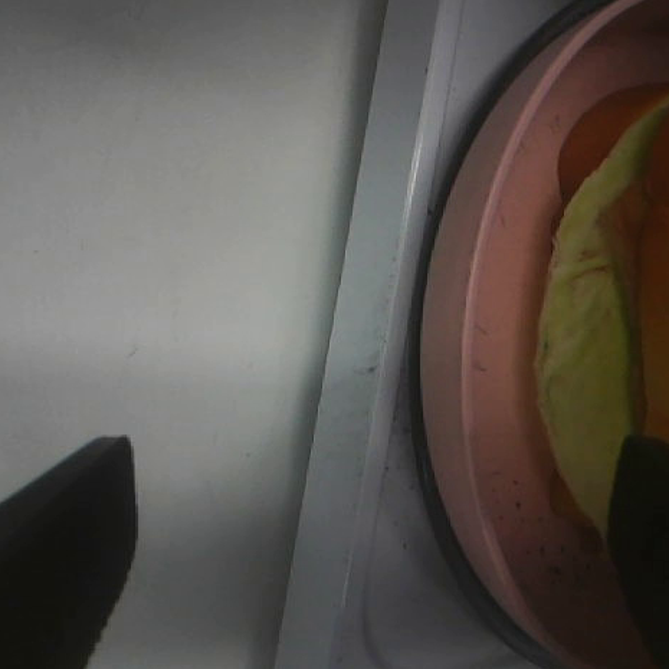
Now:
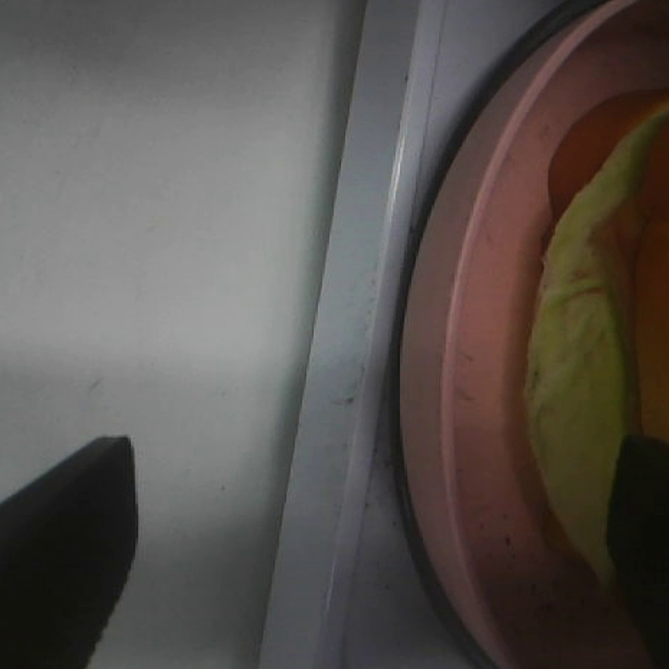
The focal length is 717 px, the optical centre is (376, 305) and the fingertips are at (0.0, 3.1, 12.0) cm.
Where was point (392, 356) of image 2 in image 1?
[412, 329]
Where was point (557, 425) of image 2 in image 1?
[565, 394]
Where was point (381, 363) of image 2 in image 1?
[402, 334]
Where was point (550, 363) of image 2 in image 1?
[559, 336]
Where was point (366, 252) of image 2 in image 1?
[387, 231]
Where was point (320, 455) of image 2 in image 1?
[342, 422]
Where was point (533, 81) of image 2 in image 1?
[546, 71]
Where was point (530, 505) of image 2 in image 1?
[539, 471]
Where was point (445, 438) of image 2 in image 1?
[464, 410]
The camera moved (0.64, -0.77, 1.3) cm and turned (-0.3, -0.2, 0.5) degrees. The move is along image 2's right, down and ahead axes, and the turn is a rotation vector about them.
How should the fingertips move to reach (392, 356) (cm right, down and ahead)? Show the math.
In image 1: (412, 329)
Lens distortion: small
Without the rotation = (412, 329) rotated by (0.3, 0.2, -0.5) degrees = (415, 325)
Parallax in y = 325 − 356 = -31 px
Pixels from centre = 325 − 305 = 20 px
Depth = (focal length × move down − pixels from centre × move ahead) ÷ parallax = (717 × (-0.77) − 20 × 1.3) ÷ (-31) = (-552.09 − 26) ÷ (-31) = -578.09 ÷ (-31) = 18.6 cm
Right of the camera = (x − centre x) × depth ÷ focal length = (392 − 376) × 18.6 ÷ 717 = 0.4 cm
Down from the camera = (y − centre y) × depth ÷ focal length = (356 − 305) × 18.6 ÷ 717 = 1.3 cm
Offset = (right, down, depth) − fingertips = (0.4, 1.3, 18.6) − (0.0, 3.1, 12.0) = (0.4, -1.8, 6.6) cm
Between the fingers? no
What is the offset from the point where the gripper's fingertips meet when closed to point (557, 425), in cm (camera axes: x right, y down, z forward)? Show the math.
In image 1: (565, 394)
Lens distortion: small
Without the rotation = (565, 394) rotated by (0.3, 0.2, -0.5) degrees = (568, 389)
Parallax in y = 389 − 425 = -36 px
Pixels from centre = 389 − 305 = 84 px
Depth = (focal length × move down − pixels from centre × move ahead) ÷ parallax = (717 × (-0.77) − 84 × 1.3) ÷ (-36) = (-552.09 − 109.2) ÷ (-36) = -661.29 ÷ (-36) = 18.4 cm
Right of the camera = (x − centre x) × depth ÷ focal length = (557 − 376) × 18.4 ÷ 717 = 4.6 cm
Down from the camera = (y − centre y) × depth ÷ focal length = (425 − 305) × 18.4 ÷ 717 = 3.1 cm
Offset = (right, down, depth) − fingertips = (4.6, 3.1, 18.4) − (0.0, 3.1, 12.0) = (4.6, 0.0, 6.4) cm
Between the fingers? no
